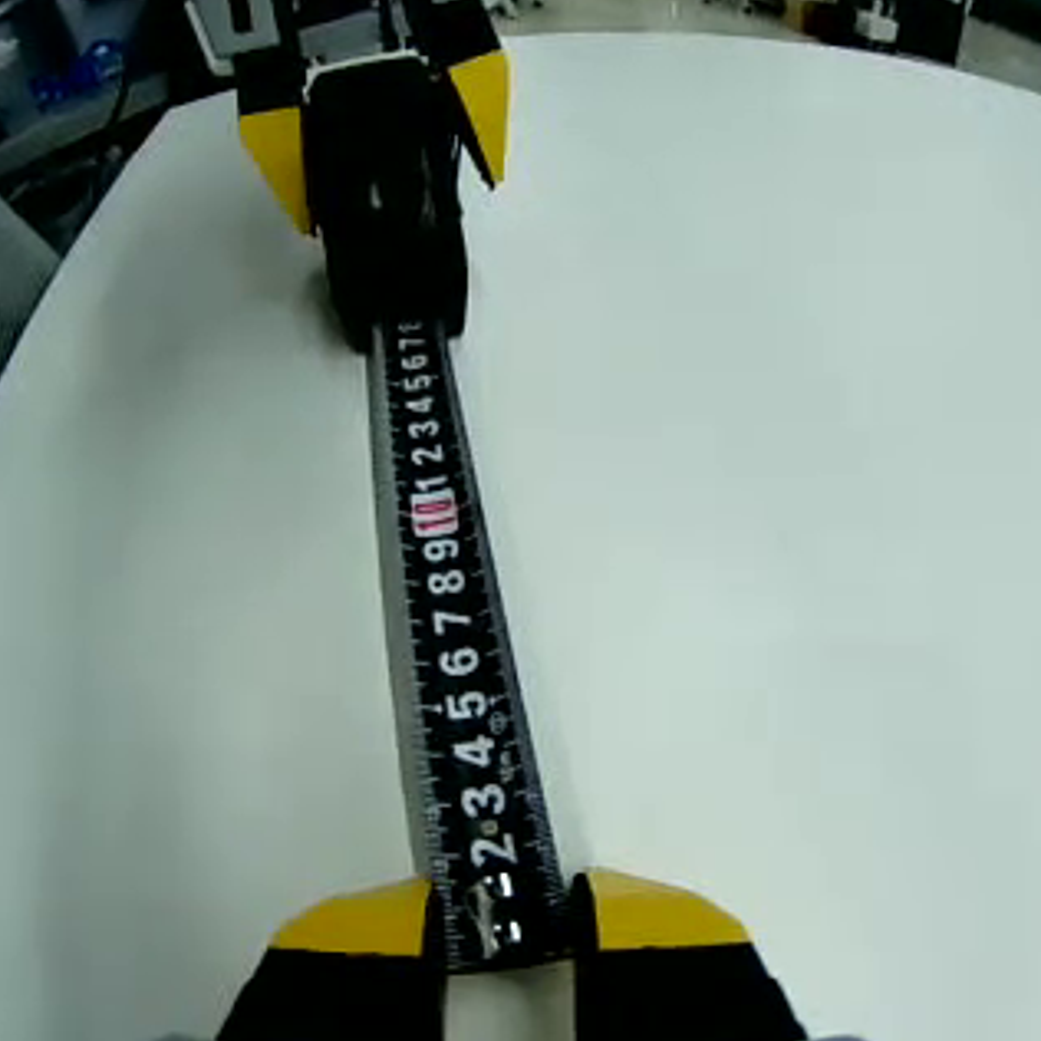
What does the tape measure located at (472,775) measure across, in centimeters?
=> 2.5 centimetres wide.
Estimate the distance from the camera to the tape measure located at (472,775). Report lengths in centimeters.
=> It's roughly 13.0 centimetres from the lens.
